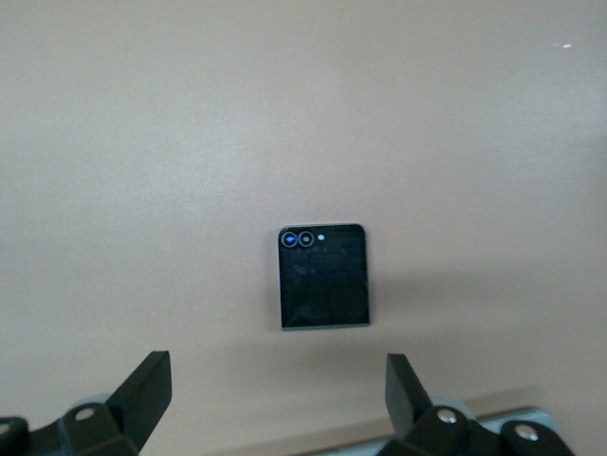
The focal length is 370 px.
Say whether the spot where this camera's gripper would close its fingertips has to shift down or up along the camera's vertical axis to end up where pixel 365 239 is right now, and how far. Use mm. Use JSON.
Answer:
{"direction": "up", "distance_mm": 51}

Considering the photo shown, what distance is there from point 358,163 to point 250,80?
0.373 feet

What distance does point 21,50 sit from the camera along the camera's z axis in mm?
302

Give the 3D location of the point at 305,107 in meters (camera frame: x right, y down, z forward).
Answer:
(0.000, -0.101, 0.305)

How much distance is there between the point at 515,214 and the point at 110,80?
35.8cm

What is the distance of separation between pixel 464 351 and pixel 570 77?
9.80 inches

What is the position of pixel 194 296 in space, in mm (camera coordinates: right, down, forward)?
(-93, 56, 307)

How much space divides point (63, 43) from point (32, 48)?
0.03m

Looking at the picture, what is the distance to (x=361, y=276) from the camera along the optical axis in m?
0.30

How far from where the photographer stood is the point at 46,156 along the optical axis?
0.30m

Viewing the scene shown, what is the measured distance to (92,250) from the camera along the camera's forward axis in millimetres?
306

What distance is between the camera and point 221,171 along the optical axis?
30.6cm

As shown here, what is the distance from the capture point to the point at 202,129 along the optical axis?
0.999 ft

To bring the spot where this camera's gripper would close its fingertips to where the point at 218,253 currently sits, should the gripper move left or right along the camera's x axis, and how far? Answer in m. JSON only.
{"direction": "left", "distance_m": 0.062}

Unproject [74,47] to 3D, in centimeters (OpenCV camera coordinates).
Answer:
(-19.2, -15.1, 30.2)

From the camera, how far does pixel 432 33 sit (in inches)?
12.01

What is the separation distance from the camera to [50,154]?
11.96 inches

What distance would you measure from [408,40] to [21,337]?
0.41 m

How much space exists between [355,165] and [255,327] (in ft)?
0.52

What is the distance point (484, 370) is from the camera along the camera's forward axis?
1.019 feet

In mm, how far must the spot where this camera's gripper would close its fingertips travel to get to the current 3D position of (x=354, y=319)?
145

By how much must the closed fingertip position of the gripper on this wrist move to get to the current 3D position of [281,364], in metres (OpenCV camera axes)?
(-0.010, 0.054, 0.145)
